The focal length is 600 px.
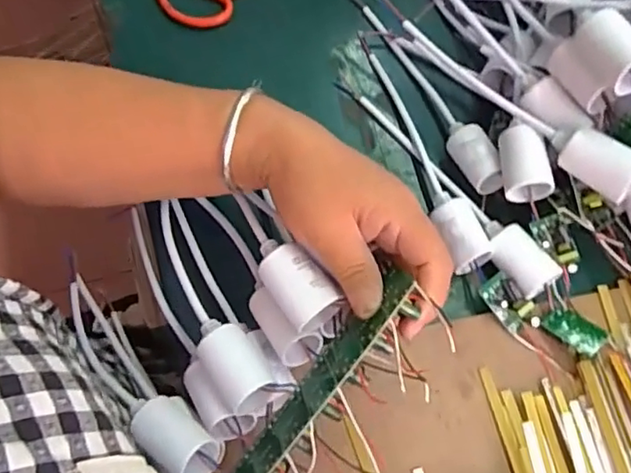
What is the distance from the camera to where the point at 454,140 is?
0.42m

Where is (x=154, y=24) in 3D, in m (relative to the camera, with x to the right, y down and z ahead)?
(-0.128, -0.168, 0.475)

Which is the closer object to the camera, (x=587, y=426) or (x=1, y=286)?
(x=1, y=286)

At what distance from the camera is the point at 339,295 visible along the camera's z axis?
312mm

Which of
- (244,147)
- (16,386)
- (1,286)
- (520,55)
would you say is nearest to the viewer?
(16,386)

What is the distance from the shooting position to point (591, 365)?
1.189ft

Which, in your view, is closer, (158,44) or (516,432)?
(516,432)

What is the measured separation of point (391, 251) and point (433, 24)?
0.23 metres

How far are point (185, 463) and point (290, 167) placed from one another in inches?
6.24

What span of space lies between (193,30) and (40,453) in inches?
13.97

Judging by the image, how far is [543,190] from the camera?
378 mm

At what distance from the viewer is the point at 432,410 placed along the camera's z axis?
36.6 centimetres

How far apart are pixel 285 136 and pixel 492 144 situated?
0.17 metres

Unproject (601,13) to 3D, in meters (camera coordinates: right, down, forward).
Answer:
(0.163, -0.127, 0.339)

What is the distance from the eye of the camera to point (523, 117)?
1.257 ft

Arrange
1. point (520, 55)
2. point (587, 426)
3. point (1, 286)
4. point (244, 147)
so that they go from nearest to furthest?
point (1, 286) → point (244, 147) → point (587, 426) → point (520, 55)

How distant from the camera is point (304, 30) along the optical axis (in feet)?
1.61

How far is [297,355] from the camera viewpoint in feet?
1.11

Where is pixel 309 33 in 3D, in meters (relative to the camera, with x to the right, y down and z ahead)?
(-0.005, -0.166, 0.487)

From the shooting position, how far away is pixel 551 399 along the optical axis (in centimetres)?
36.4

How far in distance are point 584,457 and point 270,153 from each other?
253 mm

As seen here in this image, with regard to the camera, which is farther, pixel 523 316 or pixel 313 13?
pixel 313 13

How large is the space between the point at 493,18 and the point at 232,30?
0.21 m
